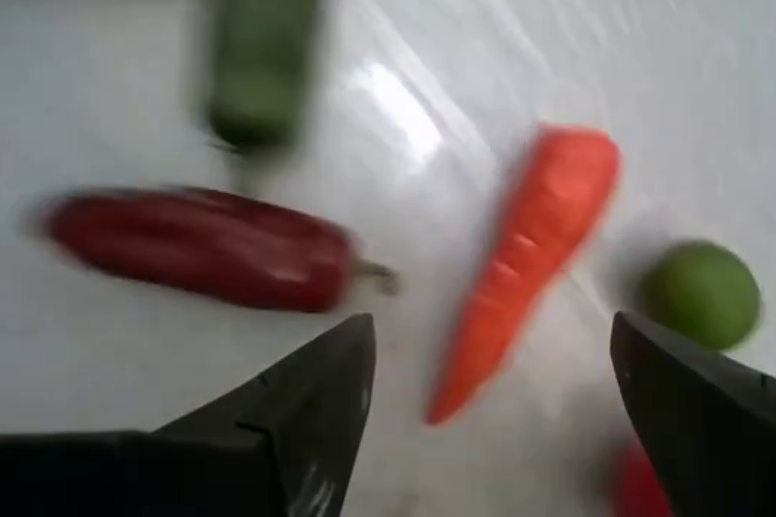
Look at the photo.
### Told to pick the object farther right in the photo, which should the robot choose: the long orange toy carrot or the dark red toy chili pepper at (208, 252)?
the long orange toy carrot

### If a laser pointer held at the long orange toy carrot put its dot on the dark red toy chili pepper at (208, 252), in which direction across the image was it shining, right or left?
left

